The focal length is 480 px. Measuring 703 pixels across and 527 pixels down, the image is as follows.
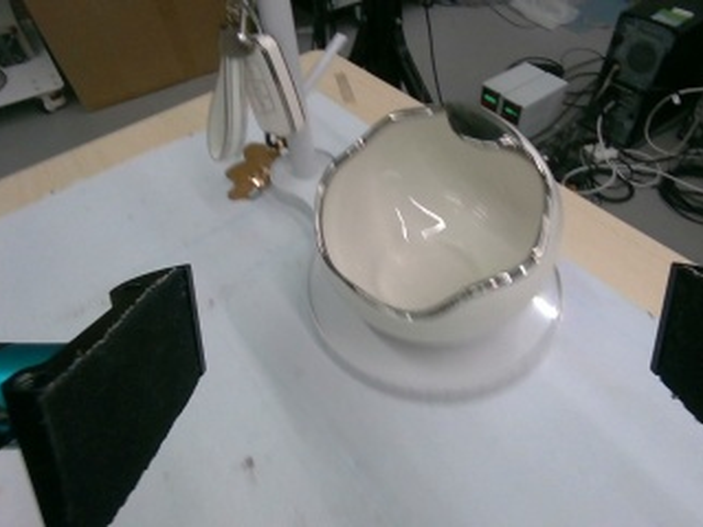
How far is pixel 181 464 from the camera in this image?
0.259 meters

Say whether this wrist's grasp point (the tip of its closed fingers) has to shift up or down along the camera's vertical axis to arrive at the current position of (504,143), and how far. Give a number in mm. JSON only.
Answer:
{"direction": "up", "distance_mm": 69}

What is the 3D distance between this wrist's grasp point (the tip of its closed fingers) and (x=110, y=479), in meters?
0.069

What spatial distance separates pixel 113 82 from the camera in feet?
5.450

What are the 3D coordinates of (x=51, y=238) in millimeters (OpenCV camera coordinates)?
(-232, -20, 380)

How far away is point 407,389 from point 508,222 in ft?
0.361

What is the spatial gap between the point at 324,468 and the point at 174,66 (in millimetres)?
1793

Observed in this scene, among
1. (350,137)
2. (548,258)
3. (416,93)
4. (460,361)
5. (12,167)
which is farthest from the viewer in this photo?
(12,167)

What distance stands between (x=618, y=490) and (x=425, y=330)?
128 millimetres

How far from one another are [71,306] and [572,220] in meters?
0.378

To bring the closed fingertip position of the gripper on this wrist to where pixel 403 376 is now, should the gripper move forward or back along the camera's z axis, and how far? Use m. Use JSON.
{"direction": "forward", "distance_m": 0.157}

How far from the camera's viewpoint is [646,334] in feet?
0.941

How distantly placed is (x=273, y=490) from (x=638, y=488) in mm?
185

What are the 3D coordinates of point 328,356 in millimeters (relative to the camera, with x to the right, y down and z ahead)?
(-14, 57, 294)

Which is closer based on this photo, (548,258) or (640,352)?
(548,258)

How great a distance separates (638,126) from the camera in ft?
4.426

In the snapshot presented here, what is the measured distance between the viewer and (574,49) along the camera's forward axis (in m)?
1.814

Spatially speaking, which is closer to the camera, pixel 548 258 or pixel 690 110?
pixel 548 258

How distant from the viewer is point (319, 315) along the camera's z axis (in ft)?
0.986

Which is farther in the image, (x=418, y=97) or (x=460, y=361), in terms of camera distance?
(x=418, y=97)

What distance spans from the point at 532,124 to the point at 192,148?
1215 millimetres

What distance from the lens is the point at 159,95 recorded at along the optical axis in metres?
1.722

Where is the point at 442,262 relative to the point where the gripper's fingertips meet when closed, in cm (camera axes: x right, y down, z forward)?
(4.3, -0.7, 18.4)

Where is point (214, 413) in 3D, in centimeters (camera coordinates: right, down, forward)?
(-7.8, 8.6, 27.7)

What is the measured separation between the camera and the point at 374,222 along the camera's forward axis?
0.294 m

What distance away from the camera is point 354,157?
27.9 centimetres

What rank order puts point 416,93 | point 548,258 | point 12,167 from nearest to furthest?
1. point 548,258
2. point 416,93
3. point 12,167
